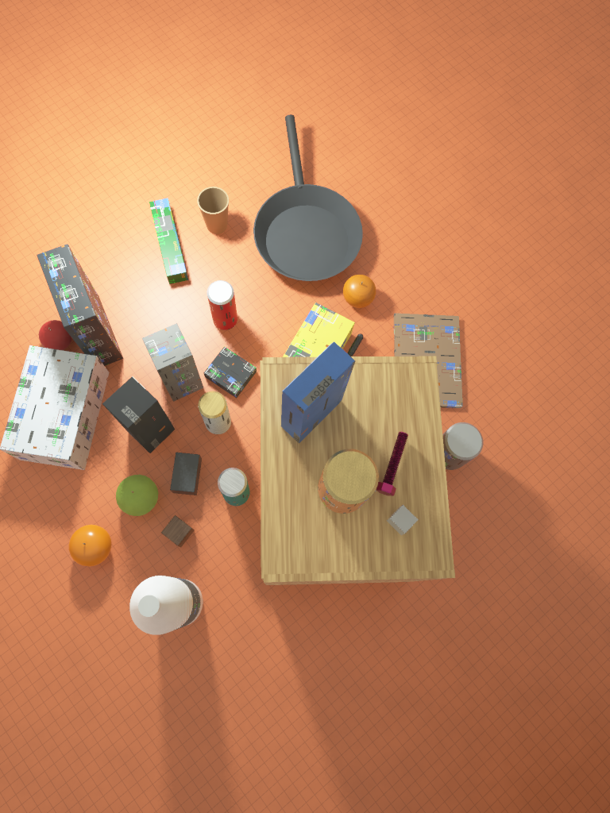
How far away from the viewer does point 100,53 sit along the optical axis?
1566 millimetres

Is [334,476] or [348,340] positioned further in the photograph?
[348,340]

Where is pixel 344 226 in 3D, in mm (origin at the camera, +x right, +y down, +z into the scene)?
(89, -409, 1456)

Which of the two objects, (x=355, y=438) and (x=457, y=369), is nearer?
(x=355, y=438)

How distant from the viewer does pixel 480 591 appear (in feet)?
4.096

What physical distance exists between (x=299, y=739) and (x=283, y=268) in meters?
0.946

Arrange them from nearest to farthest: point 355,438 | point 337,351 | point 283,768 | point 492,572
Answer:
point 337,351 → point 355,438 → point 283,768 → point 492,572

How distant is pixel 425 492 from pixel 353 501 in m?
0.165

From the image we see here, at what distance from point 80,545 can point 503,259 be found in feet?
3.549

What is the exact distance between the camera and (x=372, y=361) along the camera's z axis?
3.301 ft

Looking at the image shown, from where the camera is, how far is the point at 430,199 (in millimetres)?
1492

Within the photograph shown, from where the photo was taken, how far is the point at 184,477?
4.072 feet

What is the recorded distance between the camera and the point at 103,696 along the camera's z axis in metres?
1.166

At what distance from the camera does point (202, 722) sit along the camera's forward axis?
116.2 centimetres

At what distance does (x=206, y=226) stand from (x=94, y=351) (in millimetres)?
388

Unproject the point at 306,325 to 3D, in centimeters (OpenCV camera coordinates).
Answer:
(0.4, -16.6, 132.1)

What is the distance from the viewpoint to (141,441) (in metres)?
1.202
